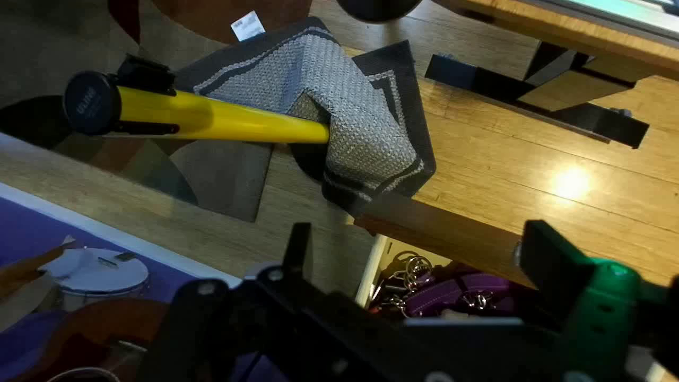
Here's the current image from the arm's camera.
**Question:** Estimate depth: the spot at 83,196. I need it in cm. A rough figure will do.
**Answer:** 171

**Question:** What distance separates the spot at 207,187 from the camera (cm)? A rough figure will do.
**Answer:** 155

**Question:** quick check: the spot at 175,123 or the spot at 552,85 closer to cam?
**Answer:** spot at 175,123

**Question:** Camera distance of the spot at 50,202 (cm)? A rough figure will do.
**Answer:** 175

